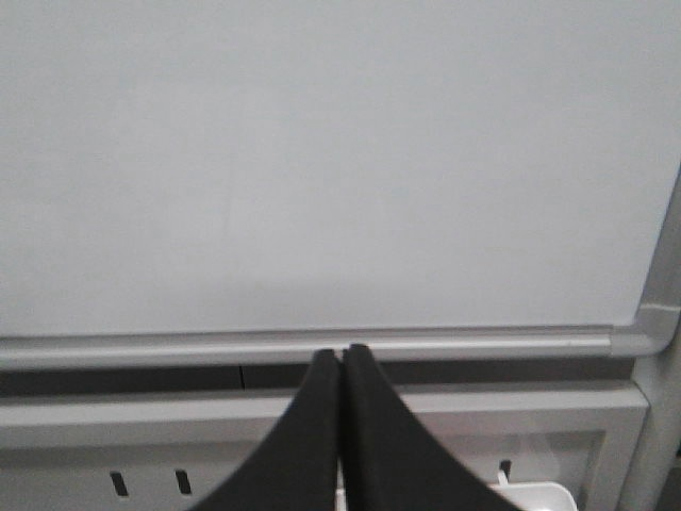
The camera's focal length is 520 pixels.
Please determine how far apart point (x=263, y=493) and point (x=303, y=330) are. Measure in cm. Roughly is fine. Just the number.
21
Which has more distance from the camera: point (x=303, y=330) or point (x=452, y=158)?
point (x=303, y=330)
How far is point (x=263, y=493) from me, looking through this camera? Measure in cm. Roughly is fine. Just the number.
6
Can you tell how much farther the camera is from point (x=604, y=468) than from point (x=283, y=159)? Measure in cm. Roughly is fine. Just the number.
10
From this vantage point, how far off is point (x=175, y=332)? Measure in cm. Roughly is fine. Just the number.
27
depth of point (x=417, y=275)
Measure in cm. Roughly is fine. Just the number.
25
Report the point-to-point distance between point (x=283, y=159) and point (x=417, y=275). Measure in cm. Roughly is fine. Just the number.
9
